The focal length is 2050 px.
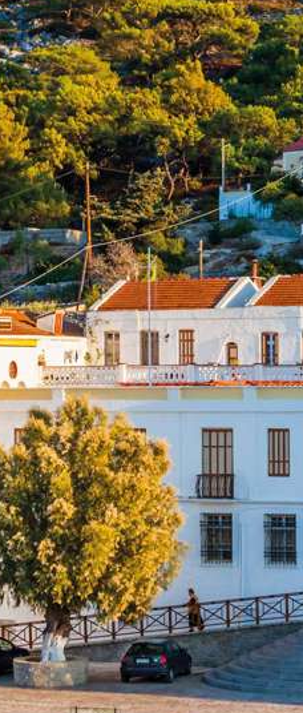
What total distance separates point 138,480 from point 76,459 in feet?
5.42

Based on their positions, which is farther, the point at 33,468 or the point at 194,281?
the point at 194,281

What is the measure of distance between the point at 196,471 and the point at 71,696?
415 inches

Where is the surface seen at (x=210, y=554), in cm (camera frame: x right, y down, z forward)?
(166, 555, 5789)

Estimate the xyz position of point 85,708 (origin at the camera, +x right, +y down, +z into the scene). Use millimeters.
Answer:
(-1464, 7819, 45833)

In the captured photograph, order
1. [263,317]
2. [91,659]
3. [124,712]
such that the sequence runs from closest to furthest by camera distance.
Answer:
[124,712], [91,659], [263,317]

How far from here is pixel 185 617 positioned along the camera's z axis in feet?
187

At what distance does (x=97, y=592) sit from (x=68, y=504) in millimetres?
2310

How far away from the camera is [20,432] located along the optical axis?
196ft

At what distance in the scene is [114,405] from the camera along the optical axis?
59166mm

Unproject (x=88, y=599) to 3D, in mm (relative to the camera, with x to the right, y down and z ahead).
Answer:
(-1556, 5975, 50700)

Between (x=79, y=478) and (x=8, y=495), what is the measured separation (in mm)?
1855

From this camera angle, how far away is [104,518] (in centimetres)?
5041

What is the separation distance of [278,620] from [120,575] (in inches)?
272

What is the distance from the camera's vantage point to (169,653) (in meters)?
51.6

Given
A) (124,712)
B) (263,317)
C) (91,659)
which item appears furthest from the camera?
(263,317)

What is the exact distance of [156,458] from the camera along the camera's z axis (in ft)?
173

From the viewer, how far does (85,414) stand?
52569 millimetres

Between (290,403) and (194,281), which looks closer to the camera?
(290,403)

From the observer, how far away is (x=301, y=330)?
72.8m

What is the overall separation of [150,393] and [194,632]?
7529 mm

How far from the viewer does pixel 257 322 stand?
72.8m

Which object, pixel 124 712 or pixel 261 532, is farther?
pixel 261 532
